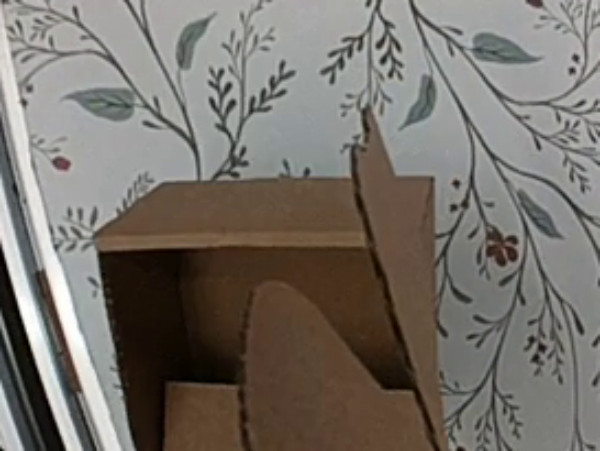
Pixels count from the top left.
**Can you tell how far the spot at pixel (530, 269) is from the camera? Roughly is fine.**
315 mm

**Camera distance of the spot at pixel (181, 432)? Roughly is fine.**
254 mm

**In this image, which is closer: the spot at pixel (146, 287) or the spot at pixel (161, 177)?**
the spot at pixel (146, 287)

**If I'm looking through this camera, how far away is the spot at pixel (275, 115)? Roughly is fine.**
321 mm

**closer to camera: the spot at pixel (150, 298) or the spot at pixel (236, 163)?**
the spot at pixel (150, 298)

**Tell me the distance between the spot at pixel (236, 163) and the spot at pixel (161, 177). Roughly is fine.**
33 mm

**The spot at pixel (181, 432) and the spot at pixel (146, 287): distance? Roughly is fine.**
51 mm

